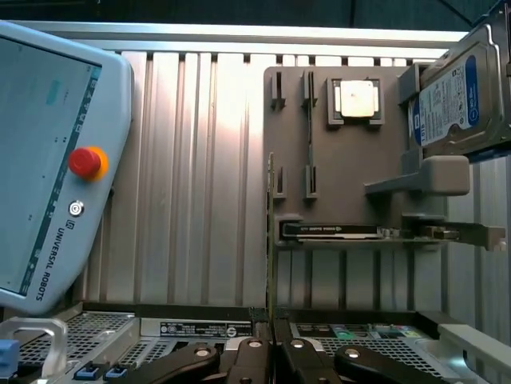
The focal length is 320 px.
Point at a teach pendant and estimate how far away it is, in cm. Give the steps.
Pixel: (48, 160)
Endpoints: (66, 39), (66, 290)
Size in the image = 290 - 39 = 251 px
True size ≈ 27.3 cm
Depth = focal length * true size / size in the image = 320 * 27.3 / 251 = 34.8 cm
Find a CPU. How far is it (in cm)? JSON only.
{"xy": [356, 99], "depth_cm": 35.6}
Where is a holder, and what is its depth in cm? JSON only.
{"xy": [351, 160], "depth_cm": 36.5}
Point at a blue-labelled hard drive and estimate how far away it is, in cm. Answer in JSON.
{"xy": [454, 88], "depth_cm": 27.7}
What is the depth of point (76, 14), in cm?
117.8
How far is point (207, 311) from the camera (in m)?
0.347
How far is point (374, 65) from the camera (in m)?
0.384
